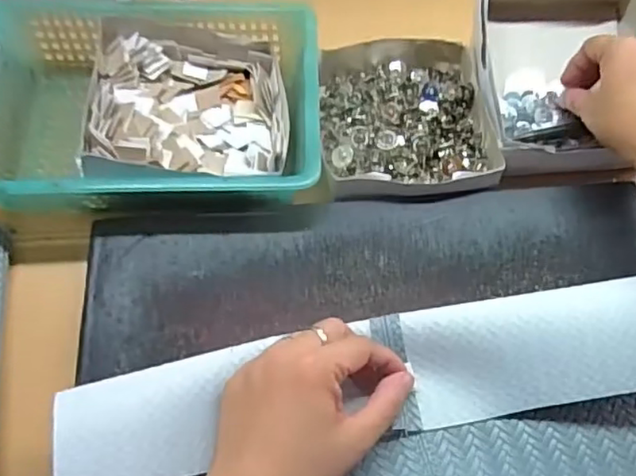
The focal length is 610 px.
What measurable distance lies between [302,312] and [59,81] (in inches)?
11.58

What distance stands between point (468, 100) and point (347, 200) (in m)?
0.148

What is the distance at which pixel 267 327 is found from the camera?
0.401 meters

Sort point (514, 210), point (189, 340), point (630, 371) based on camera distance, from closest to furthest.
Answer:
point (630, 371) → point (189, 340) → point (514, 210)

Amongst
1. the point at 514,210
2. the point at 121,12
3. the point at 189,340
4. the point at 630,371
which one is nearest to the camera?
the point at 630,371

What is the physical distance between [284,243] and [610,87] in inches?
10.01

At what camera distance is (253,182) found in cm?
41.7

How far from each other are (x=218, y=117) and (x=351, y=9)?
24.6 centimetres

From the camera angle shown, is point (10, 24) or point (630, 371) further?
point (10, 24)

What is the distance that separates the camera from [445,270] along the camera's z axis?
419 millimetres

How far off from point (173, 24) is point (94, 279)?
0.674 ft

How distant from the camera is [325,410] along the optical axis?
0.324 meters

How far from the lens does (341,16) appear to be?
25.53 inches

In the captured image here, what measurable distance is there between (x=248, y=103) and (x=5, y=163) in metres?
0.178

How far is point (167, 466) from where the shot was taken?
0.342 metres

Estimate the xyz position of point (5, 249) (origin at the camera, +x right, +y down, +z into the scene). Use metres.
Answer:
(-0.210, 0.009, 0.444)

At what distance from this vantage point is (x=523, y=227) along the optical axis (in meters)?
0.432

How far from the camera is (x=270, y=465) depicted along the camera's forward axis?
0.313m

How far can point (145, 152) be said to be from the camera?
43.3 cm

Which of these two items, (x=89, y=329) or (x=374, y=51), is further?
(x=374, y=51)

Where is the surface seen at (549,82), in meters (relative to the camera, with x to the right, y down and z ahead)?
(0.198, -0.133, 0.504)

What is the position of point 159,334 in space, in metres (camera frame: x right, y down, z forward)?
(-0.099, 0.062, 0.400)

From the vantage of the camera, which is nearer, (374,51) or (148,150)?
(148,150)
